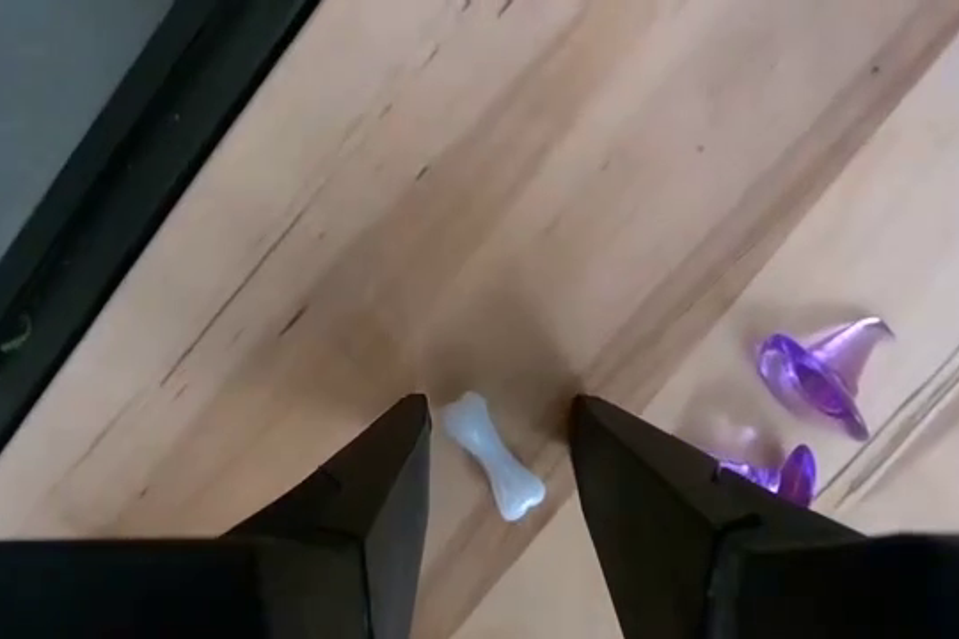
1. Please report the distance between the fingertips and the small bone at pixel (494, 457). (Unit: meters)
0.008 meters.
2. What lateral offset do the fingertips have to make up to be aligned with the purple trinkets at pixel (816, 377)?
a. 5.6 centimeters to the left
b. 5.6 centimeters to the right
b. 5.6 centimeters to the right
